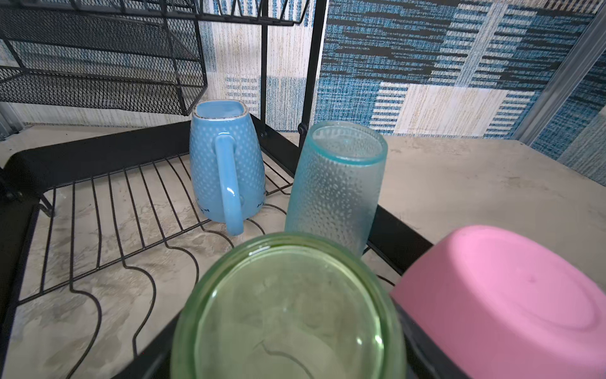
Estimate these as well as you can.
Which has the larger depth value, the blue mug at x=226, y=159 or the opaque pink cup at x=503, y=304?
The blue mug
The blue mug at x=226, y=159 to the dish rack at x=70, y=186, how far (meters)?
0.235 meters
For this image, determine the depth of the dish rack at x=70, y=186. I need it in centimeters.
26.3 centimeters
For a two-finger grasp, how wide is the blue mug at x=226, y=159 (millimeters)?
71 millimeters
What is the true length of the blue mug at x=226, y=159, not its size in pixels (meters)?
0.120 meters
